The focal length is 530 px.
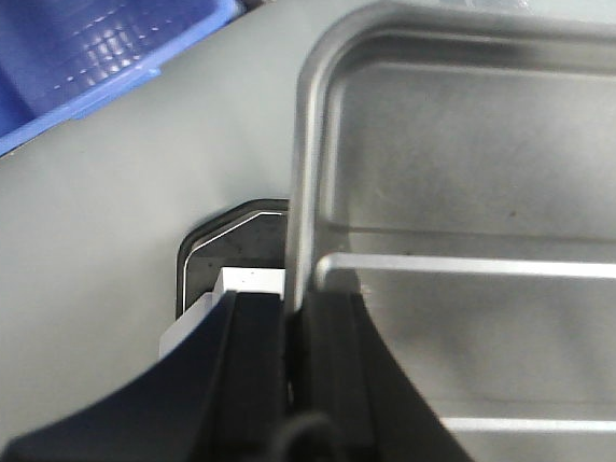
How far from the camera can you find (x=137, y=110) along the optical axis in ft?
2.993

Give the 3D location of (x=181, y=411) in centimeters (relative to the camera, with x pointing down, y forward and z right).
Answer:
(2.4, 7.3, -1.7)

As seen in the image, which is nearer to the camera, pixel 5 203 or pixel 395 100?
pixel 395 100

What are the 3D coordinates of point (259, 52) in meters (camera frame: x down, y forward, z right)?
(-0.317, 0.944, -0.087)

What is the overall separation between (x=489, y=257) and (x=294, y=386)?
0.211 ft

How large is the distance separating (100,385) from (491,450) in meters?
0.954

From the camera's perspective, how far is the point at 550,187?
0.141 metres

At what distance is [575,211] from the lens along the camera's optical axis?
14.4 centimetres

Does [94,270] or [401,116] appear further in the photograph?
[94,270]

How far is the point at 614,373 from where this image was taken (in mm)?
165

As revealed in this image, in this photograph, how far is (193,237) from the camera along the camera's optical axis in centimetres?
102.1

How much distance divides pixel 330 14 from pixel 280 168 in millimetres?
331

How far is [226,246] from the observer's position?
1.004 metres

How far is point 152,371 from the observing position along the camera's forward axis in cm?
8.5

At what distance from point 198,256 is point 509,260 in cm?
89.5

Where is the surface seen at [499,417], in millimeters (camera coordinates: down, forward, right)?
(54, 163, 55)

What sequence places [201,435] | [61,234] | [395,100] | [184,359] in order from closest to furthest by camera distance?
[201,435] < [184,359] < [395,100] < [61,234]

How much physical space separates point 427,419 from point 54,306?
0.954 meters

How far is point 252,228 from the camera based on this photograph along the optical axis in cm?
101.4

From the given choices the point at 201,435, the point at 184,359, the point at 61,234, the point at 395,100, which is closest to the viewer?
the point at 201,435

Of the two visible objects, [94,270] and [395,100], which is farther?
[94,270]

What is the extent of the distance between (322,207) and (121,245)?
2.804 feet

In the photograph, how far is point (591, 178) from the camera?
0.466 ft
